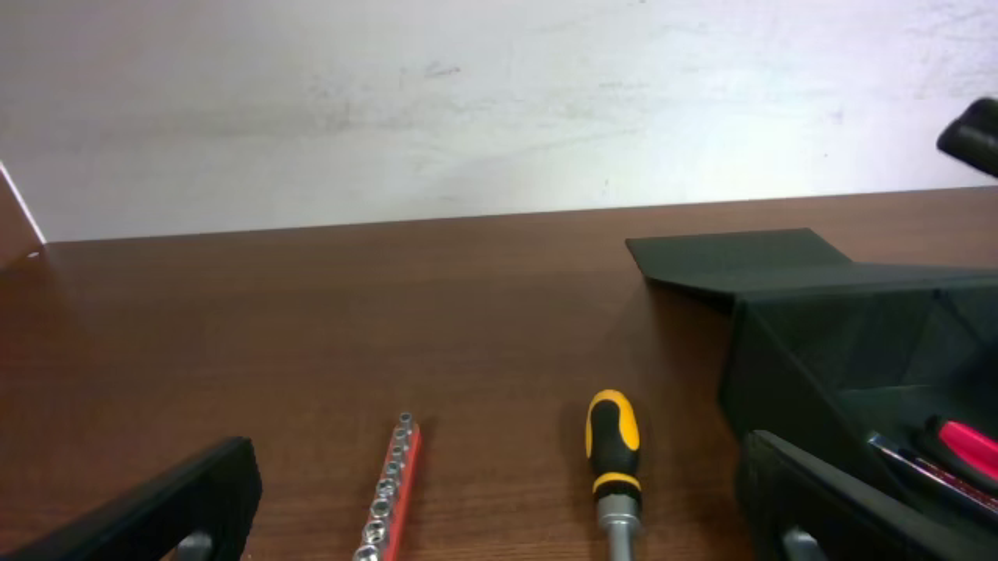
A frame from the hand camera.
1. Depth reading at the socket strip located at (393, 491)?
1: 13.9 cm
2: 26.6 cm
2
2. How far ahead along the tool axis is the screwdriver located at (612, 423) from the TCP?
1: 15.3 cm
2: 28.5 cm
1
3. In the wrist camera image, what side-to-side and up-down translation aligns the tool tip with the socket strip located at (393, 491)?
1: right by 5.6 cm, then down by 14.4 cm
2: right by 5.6 cm, then up by 14.4 cm
3: left by 5.6 cm, then up by 14.4 cm
4: left by 5.6 cm, then down by 14.4 cm
4
4. What's the horizontal offset of the screwdriver located at (612, 423) from the tool tip in this view?
1: left by 6.4 cm
2: right by 6.4 cm
2
